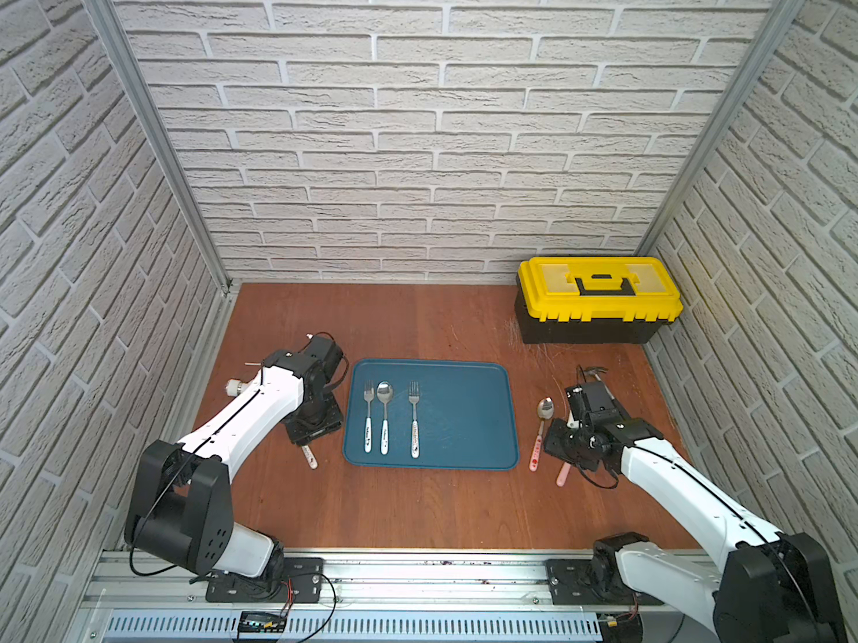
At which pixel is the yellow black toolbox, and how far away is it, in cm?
(562, 299), 97.2 cm
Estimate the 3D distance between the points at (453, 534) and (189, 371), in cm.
76.7
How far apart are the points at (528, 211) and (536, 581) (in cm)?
82.9
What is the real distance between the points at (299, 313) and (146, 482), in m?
0.75
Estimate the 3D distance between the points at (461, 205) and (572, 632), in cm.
91.0
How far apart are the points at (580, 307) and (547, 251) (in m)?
0.27
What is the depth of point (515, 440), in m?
0.92
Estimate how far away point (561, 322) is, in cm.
98.5
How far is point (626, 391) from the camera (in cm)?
101.6
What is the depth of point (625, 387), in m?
1.02
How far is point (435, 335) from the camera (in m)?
1.12
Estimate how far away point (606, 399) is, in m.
0.69
